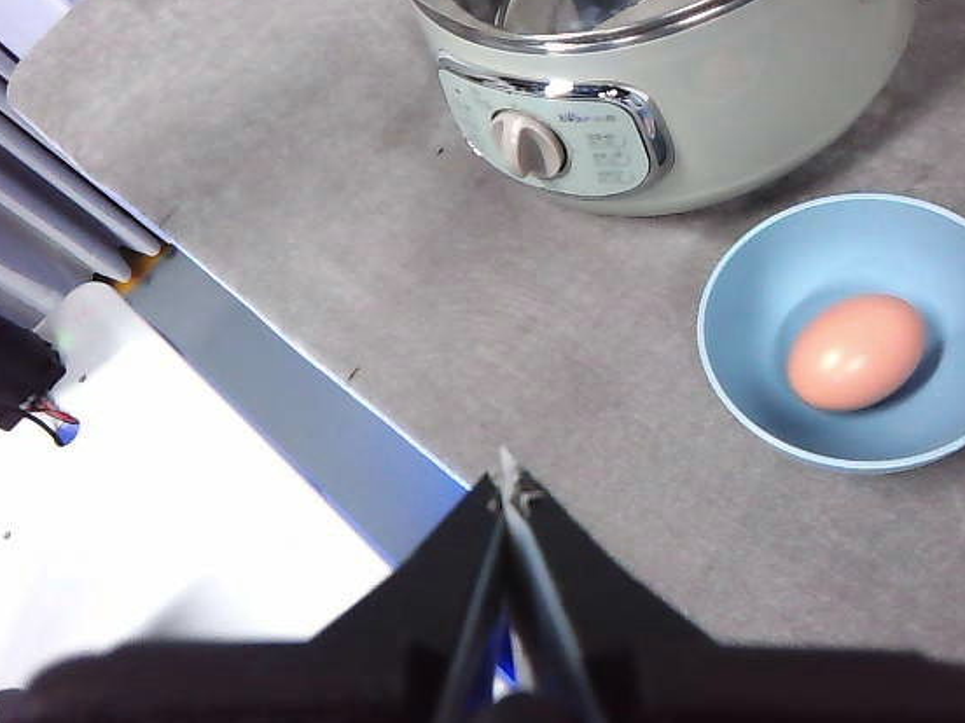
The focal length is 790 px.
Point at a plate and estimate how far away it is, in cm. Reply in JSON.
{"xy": [757, 395], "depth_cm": 34.1}
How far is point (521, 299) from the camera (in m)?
0.435
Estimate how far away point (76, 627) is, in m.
0.441
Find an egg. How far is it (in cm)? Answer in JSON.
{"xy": [857, 353], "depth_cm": 32.2}
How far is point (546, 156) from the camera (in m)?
0.364
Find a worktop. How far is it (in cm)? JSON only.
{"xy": [287, 203], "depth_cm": 53.3}
